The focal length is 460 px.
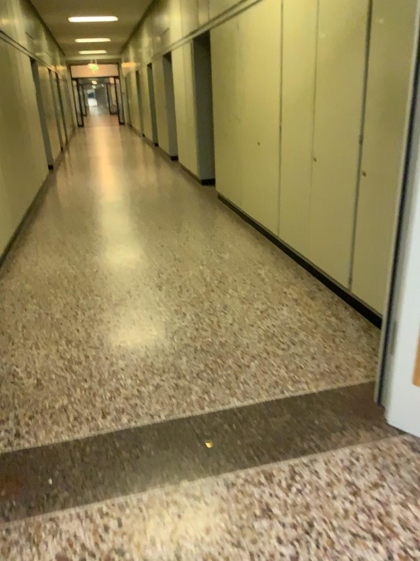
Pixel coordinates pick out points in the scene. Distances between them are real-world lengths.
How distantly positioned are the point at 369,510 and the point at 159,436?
0.95 m

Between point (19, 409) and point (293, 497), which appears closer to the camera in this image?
point (293, 497)

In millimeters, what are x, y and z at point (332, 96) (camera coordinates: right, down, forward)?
(825, -1187, 3086)

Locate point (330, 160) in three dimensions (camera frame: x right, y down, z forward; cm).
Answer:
(84, -80, 322)

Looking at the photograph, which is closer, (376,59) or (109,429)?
(109,429)

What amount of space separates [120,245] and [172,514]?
3.46m

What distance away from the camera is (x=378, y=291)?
286cm

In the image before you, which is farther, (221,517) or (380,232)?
(380,232)

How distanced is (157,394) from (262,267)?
6.45 feet

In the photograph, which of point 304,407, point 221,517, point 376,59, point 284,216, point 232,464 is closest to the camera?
point 221,517

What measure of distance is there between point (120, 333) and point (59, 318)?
572 mm

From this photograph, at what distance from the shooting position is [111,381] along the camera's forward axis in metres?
2.61

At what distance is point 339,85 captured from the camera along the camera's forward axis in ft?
9.81

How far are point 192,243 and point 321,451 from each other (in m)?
3.10

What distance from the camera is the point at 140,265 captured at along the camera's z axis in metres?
4.34

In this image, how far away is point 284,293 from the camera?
3594 millimetres

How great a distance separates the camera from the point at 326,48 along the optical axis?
10.2 ft

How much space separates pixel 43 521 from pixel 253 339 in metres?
1.60

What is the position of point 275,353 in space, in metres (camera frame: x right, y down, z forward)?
(0.40, 0.47, 2.79)

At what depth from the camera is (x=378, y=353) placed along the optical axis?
2.46 meters

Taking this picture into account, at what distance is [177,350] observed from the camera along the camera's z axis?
9.46 ft

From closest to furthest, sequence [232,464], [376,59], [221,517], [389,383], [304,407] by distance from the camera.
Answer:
1. [221,517]
2. [232,464]
3. [389,383]
4. [304,407]
5. [376,59]

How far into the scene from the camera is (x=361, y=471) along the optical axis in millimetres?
1900
